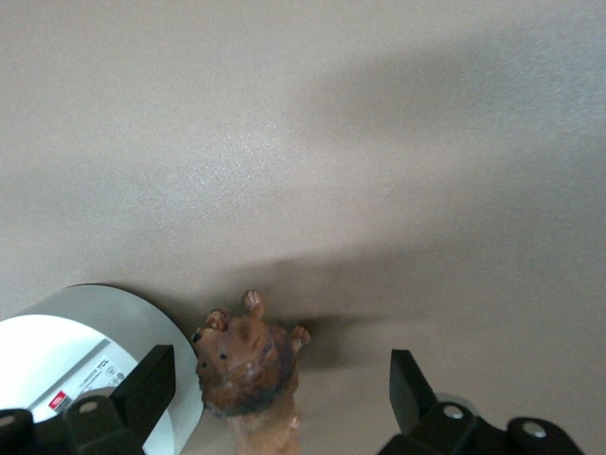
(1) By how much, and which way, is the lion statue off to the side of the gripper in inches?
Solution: 0.4 to the left
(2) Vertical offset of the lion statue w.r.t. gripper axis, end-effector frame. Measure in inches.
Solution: 0.7 up
